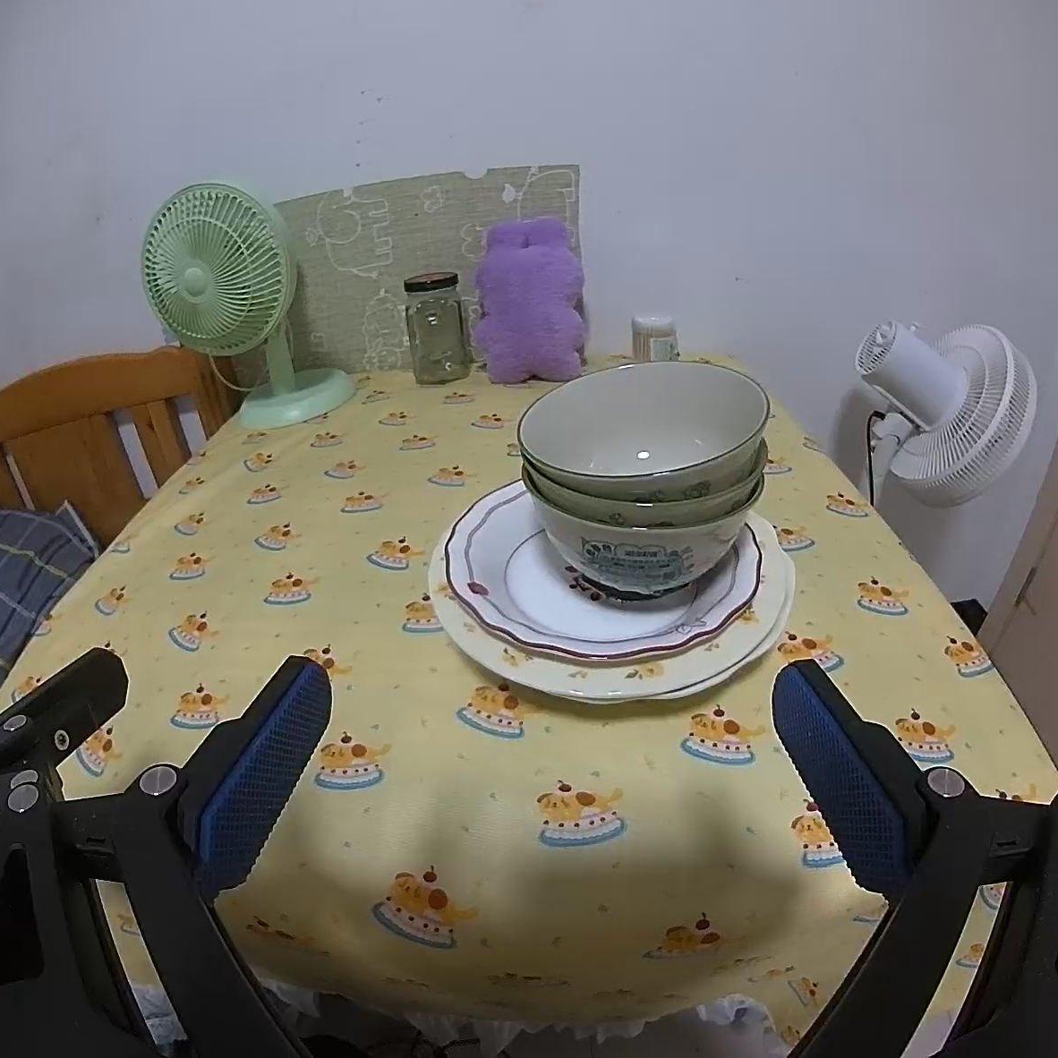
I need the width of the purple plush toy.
Around 0.124 m
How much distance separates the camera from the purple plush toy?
Around 0.641 m
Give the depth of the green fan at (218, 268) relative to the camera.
Around 0.482 m
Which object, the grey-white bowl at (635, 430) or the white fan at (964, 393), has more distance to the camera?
The white fan
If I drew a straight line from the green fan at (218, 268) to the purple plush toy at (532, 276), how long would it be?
Around 0.375 m
